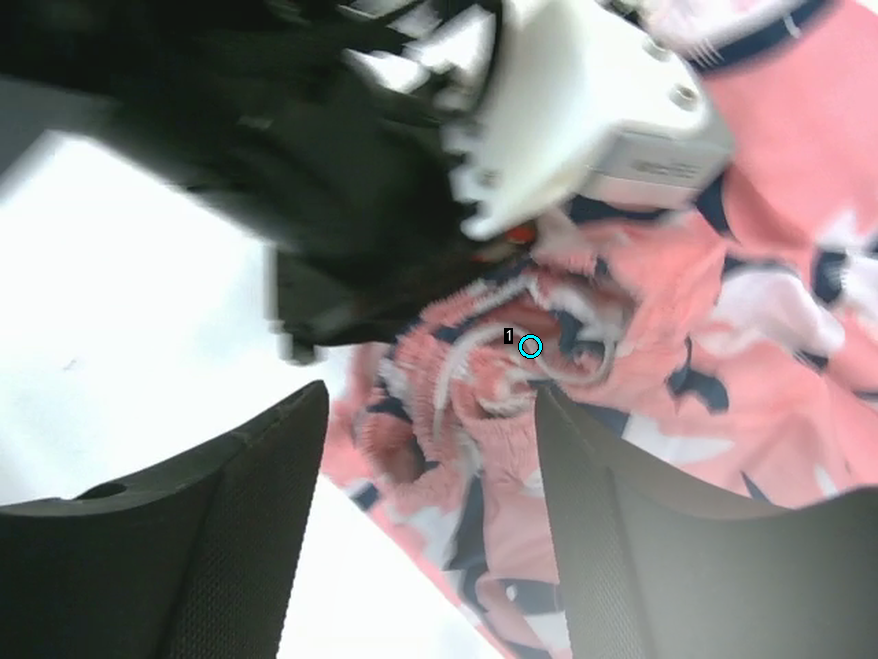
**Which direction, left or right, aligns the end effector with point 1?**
right

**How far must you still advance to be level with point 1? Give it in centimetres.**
~7.2 centimetres

